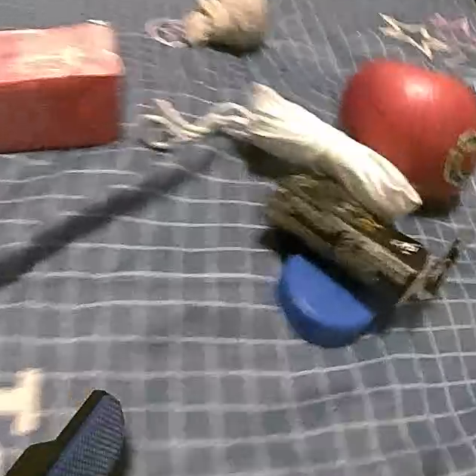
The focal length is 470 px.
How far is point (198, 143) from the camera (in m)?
0.198
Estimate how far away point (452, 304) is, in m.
0.197
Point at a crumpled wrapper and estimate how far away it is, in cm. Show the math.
Location: (347, 217)
Opposite edges: (269, 197), (440, 286)
Apparent size = sqrt((440 - 269)**2 + (286 - 197)**2) = 193 px
True size ~ 7.3 cm
Distance from the camera = focal length * true size / apparent size = 470 * 7.3 / 193 = 17.8 cm
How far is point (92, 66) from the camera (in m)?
0.163
